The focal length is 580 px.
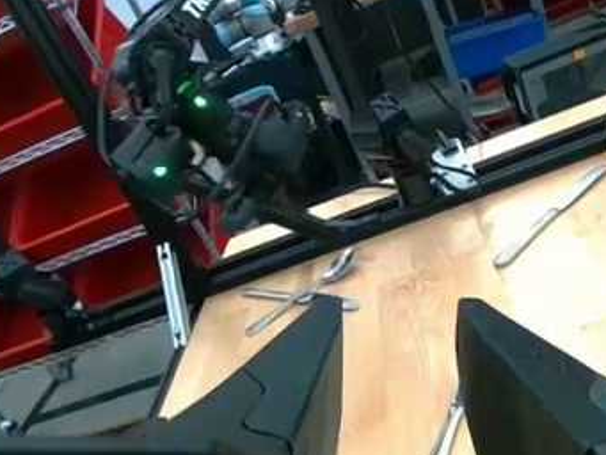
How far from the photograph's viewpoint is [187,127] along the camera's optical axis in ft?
2.02

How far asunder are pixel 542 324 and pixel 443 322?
0.10 m

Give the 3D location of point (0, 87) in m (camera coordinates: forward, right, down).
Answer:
(1.919, -0.971, -0.451)

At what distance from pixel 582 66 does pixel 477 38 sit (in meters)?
0.77

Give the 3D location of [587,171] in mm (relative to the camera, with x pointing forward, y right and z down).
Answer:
(716, 369, -73)

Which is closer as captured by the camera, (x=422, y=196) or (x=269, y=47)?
(x=422, y=196)

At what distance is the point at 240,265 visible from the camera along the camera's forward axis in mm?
917

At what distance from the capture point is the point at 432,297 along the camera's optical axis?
63.9 cm

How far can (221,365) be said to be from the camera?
713mm

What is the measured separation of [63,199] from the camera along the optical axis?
204.0cm

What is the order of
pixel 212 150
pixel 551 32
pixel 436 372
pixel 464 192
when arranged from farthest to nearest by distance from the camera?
1. pixel 551 32
2. pixel 464 192
3. pixel 212 150
4. pixel 436 372

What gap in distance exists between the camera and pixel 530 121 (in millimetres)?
2497

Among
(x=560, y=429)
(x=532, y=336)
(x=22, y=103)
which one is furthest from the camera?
(x=22, y=103)

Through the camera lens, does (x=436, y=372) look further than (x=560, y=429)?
Yes

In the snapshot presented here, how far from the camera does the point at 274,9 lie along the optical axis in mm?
3128

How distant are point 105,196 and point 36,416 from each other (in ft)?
4.46

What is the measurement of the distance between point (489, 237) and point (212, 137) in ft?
1.15

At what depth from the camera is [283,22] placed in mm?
3102

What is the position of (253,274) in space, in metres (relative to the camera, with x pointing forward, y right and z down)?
(0.881, -0.073, 0.071)

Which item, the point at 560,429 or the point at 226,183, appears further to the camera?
the point at 226,183

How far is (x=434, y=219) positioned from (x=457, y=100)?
8.088 ft

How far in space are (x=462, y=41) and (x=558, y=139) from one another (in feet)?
8.04

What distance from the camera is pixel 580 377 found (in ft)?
0.23
